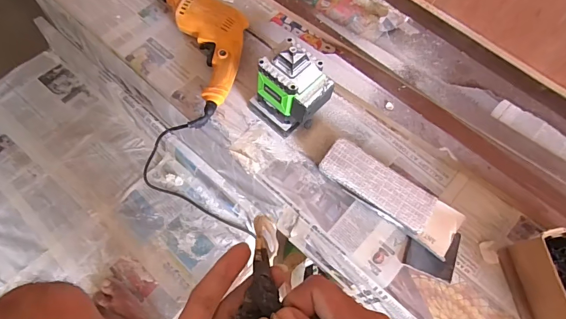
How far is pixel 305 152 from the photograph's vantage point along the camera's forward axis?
649 mm

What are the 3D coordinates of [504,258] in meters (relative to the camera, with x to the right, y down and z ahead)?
(0.353, 0.157, 0.590)

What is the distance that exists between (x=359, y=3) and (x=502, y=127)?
38.8 cm

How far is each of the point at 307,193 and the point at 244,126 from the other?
0.546ft

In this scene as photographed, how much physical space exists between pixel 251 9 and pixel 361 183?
43.4cm

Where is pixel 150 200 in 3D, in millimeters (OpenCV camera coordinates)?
(-317, 97, 868)

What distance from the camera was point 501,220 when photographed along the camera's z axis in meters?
0.622

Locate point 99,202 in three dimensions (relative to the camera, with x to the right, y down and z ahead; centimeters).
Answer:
(-43.7, 10.1, 86.2)

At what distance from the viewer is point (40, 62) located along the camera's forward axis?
98.8cm

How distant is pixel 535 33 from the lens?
0.660 metres

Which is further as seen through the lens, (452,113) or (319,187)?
(452,113)

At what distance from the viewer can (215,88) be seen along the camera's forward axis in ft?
2.109

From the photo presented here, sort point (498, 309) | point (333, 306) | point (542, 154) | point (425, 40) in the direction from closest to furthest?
point (333, 306) → point (498, 309) → point (542, 154) → point (425, 40)

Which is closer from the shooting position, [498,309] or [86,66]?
[498,309]

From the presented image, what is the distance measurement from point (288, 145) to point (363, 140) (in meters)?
0.136

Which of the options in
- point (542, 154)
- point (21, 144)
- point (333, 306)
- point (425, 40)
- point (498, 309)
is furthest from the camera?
point (21, 144)

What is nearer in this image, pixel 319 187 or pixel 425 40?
pixel 319 187

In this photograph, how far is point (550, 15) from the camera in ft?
2.047

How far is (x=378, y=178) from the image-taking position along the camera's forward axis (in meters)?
0.608

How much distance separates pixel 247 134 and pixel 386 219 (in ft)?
0.911

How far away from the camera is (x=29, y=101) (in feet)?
3.090

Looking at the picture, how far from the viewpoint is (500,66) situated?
2.407ft

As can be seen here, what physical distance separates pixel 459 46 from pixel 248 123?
47.0cm
